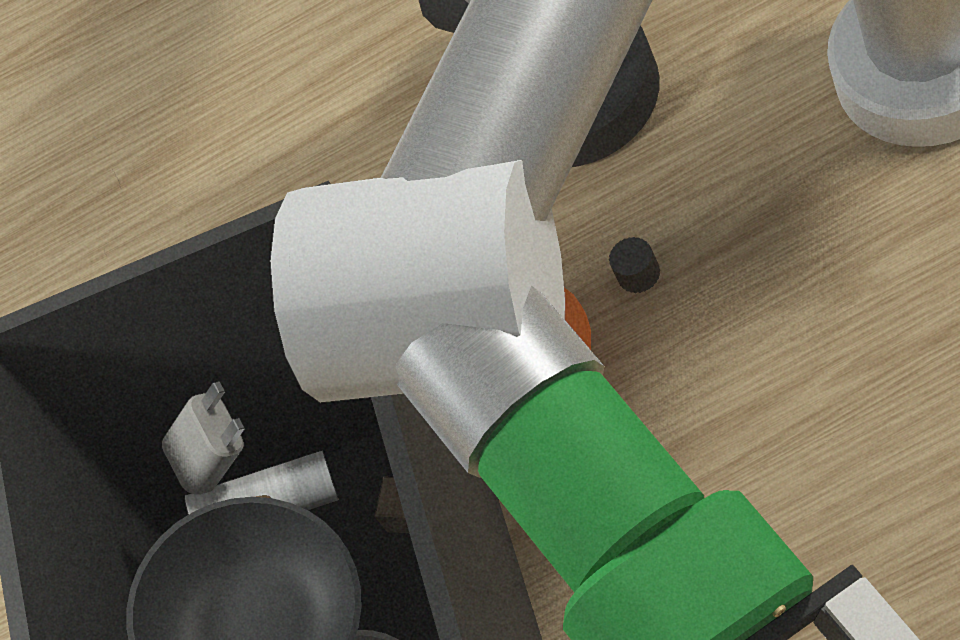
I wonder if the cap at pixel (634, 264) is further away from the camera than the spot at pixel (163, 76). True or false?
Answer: false
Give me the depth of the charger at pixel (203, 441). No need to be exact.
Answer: 111 cm
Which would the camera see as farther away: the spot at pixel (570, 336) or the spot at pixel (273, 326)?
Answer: the spot at pixel (273, 326)
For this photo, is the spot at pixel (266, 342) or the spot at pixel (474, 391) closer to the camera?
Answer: the spot at pixel (474, 391)
